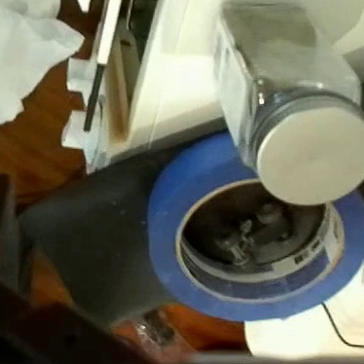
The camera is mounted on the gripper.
The tape at (176,213) sits 13.9 in from the camera.
The estimated depth of the point at (239,127) from the camera is 11.5 in.
In this image, the depth of the point at (300,121) is roughly 10.2 in.
The picture puts the point at (273,330) at a depth of 29.7 in.
The point at (321,277) has a depth from the camera of 15.0 in.
The point at (29,247) and the tape at (176,213) are 12.0 in apart.
The estimated distance from the point at (300,121) to the point at (286,193) is 1.2 in.
